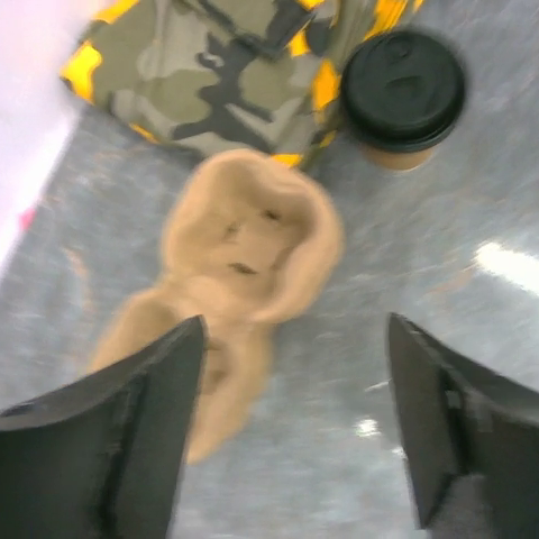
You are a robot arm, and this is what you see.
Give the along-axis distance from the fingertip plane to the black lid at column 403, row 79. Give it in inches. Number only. 8
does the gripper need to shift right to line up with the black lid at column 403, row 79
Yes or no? yes
